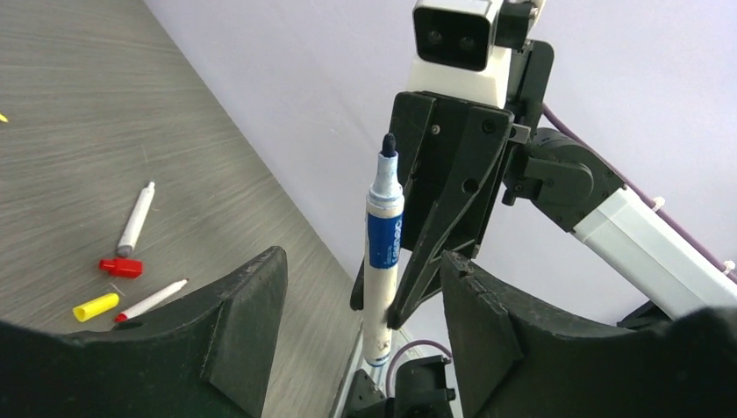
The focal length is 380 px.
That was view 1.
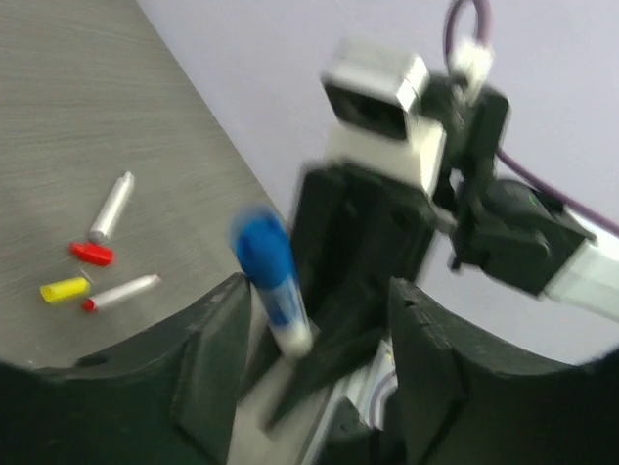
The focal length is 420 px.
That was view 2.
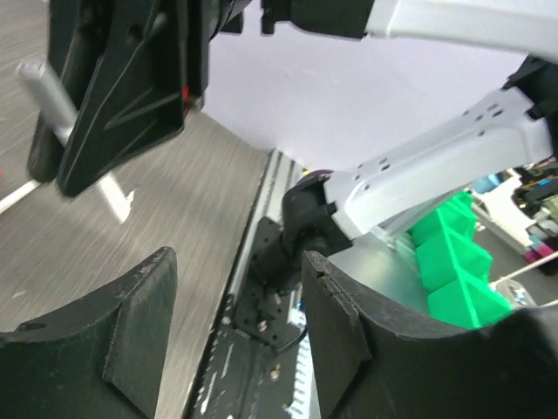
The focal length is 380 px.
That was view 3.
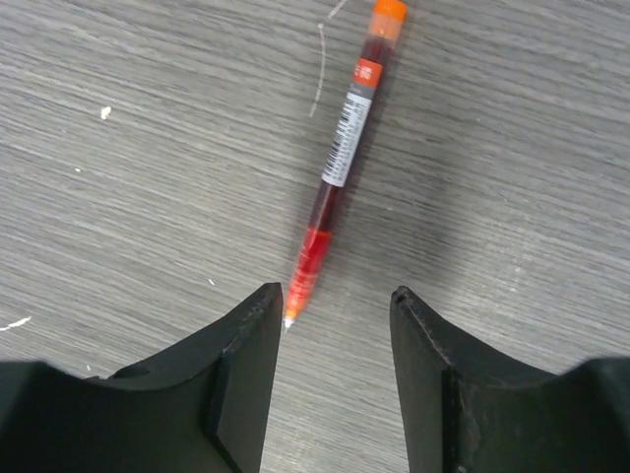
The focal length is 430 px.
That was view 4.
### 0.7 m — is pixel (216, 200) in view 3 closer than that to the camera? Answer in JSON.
{"answer": true}

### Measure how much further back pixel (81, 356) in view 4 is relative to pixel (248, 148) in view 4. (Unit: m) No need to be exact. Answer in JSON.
{"answer_m": 0.06}

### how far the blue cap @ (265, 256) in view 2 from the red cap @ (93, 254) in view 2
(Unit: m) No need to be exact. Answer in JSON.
{"answer_m": 0.28}

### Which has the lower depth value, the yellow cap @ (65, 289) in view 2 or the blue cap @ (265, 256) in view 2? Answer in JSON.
{"answer": "blue cap"}

